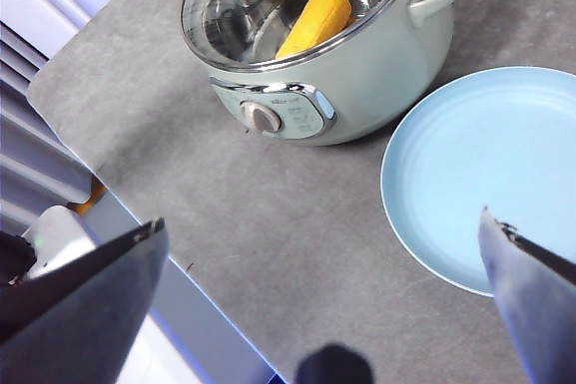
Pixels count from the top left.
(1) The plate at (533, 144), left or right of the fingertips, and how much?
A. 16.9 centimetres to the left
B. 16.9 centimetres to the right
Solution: B
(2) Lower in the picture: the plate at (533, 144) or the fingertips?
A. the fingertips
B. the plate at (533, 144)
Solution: A
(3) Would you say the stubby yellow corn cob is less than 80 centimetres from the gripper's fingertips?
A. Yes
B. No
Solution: A
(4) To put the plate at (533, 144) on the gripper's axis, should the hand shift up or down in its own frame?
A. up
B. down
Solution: B
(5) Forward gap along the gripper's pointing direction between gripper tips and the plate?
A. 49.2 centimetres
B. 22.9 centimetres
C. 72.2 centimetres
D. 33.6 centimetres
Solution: B
